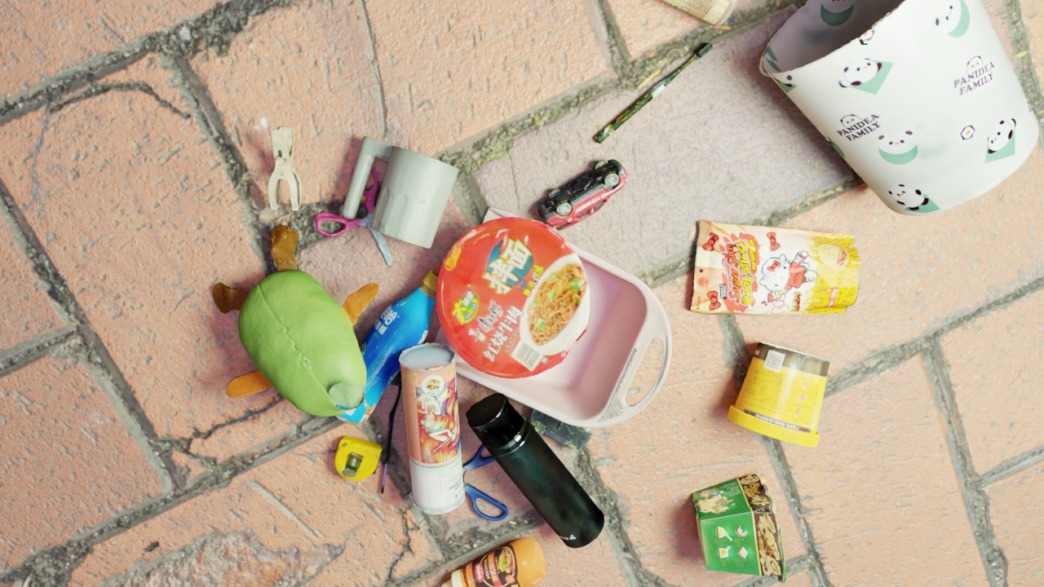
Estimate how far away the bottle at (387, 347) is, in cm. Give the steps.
Opposite edges: (436, 283), (339, 416)
Physical size across the view ≈ 21.1 cm
Apparent size = sqrt((436 - 339)^2 + (416 - 283)^2) = 165 px
Focal length ≈ 750 px
Depth = focal length * physical size / apparent size = 750 * 21.1 / 165 = 95.9 cm
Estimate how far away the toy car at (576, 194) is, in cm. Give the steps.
Opposite edges: (543, 219), (625, 170)
Physical size across the view ≈ 12.2 cm
Apparent size = sqrt((625 - 543)^2 + (219 - 170)^2) = 96 px
Depth = focal length * physical size / apparent size = 750 * 12.2 / 96 = 95.3 cm
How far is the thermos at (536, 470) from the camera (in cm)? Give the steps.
Opposite edges: (479, 400), (593, 540)
Physical size across the view ≈ 24.1 cm
Apparent size = sqrt((593 - 479)^2 + (540 - 400)^2) = 181 px
Depth = focal length * physical size / apparent size = 750 * 24.1 / 181 = 99.9 cm
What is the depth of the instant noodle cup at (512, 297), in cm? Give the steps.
Opposite edges: (512, 216), (512, 378)
Physical size across the view ≈ 19.6 cm
Apparent size = 378 - 216 = 162 px
Depth = focal length * physical size / apparent size = 750 * 19.6 / 162 = 90.7 cm
